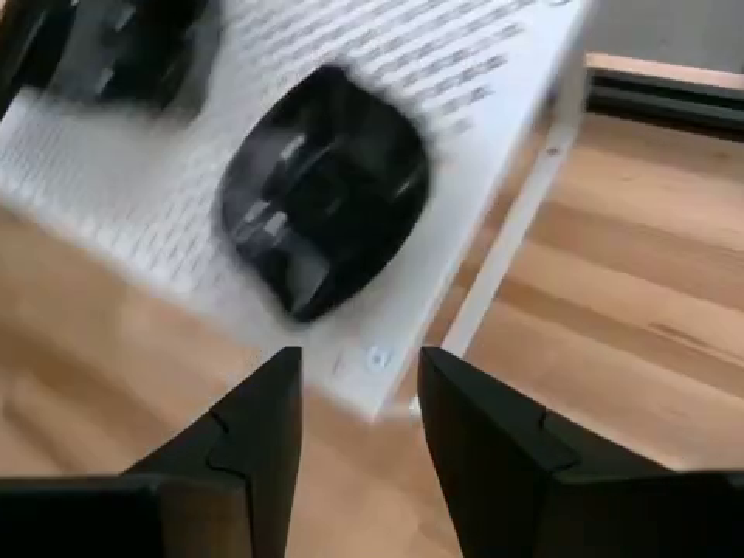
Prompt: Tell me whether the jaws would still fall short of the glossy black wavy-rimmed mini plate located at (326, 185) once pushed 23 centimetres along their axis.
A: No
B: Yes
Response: A

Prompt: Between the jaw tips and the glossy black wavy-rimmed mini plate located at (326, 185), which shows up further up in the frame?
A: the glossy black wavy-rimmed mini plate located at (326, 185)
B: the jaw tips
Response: A

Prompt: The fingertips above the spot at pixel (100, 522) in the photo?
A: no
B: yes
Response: B

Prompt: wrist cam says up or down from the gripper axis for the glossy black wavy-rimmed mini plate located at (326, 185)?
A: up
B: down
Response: A

